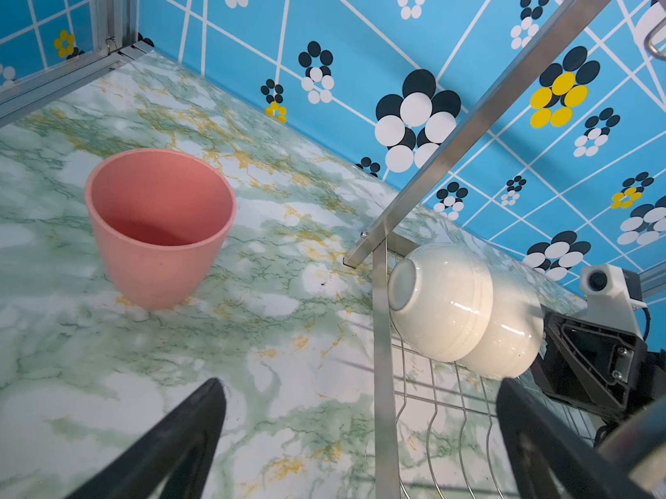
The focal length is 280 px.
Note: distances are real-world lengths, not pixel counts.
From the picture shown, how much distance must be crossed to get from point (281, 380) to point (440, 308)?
0.165 m

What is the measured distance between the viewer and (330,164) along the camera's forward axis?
19.24 inches

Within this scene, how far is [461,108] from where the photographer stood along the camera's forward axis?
474mm

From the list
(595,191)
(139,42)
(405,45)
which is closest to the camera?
(405,45)

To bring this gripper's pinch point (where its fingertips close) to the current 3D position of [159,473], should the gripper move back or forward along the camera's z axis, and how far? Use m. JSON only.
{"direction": "back", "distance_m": 0.024}

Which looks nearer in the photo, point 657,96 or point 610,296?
point 610,296

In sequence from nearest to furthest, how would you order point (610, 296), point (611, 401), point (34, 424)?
point (34, 424) → point (611, 401) → point (610, 296)

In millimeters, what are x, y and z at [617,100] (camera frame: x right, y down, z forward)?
(500, -244, 438)

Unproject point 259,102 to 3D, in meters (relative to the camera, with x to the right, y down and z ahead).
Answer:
(-0.127, -0.244, 0.492)

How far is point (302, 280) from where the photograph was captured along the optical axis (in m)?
0.333

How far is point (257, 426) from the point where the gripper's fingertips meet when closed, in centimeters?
18.0

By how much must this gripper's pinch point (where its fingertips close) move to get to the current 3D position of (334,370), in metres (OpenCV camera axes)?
(-0.005, 0.070, 0.195)

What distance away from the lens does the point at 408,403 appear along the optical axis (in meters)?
0.310

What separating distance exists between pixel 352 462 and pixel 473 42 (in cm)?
54.1

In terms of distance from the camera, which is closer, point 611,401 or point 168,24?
point 611,401

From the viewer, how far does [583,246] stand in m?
0.666

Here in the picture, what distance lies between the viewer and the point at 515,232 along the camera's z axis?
25.75 inches

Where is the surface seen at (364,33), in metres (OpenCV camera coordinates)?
(0.049, -0.310, 0.410)

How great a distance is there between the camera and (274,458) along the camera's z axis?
232mm

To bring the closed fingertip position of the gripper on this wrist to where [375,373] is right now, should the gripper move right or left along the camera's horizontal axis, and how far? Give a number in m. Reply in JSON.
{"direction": "right", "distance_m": 0.039}

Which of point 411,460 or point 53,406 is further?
point 411,460

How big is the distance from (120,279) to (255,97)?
390 millimetres

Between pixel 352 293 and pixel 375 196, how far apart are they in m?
0.210

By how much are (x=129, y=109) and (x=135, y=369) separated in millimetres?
294

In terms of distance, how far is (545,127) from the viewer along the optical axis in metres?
0.481

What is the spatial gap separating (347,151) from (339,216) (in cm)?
18.1

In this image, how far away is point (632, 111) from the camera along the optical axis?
44.7 centimetres
